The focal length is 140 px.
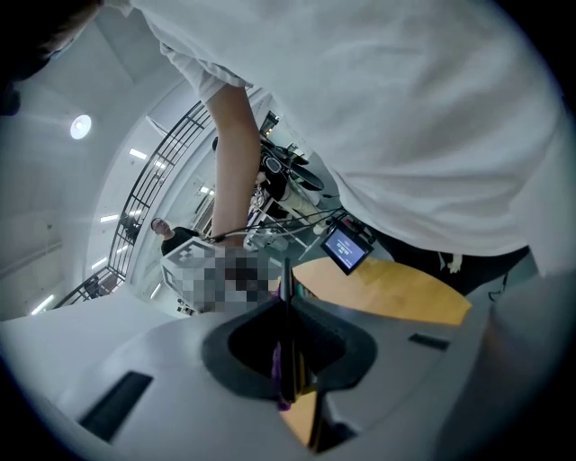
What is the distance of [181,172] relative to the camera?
2.680m

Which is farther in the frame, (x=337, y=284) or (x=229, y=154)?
(x=337, y=284)

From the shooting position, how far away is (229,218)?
262 millimetres

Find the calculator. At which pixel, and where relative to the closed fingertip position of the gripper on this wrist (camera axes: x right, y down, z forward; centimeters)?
(347, 248), offset (15.8, -0.2, 23.8)

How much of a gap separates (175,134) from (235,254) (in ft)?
13.822

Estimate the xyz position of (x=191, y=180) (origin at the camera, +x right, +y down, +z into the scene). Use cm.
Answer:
(-244.2, -125.6, 297.3)

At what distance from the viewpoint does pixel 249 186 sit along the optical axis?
272 mm

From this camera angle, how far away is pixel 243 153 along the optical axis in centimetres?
24.4

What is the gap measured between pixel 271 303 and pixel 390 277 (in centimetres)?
30.6

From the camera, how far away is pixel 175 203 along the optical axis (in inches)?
113.79

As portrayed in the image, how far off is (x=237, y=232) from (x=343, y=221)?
0.290m

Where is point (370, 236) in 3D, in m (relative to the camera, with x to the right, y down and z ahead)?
(0.214, 0.018, 0.315)

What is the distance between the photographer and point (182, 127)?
239.7cm

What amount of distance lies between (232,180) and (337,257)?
1.065 feet

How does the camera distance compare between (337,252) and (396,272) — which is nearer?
(396,272)

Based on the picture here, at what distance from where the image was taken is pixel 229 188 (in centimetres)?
25.5

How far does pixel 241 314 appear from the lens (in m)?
0.068

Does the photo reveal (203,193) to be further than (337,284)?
Yes
